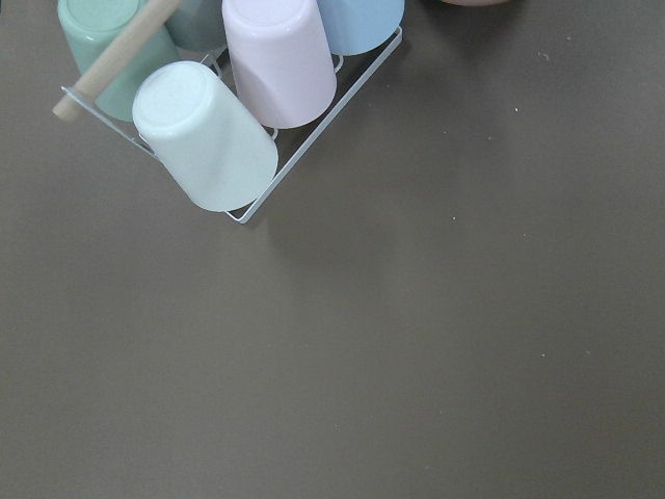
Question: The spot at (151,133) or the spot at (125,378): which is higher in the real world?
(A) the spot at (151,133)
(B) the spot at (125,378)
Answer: (A)

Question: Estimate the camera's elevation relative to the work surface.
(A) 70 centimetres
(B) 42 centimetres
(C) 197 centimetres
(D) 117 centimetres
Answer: (B)

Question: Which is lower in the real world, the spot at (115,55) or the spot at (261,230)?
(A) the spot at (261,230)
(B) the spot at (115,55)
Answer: (A)

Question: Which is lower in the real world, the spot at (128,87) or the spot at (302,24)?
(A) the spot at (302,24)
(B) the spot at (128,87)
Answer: (B)

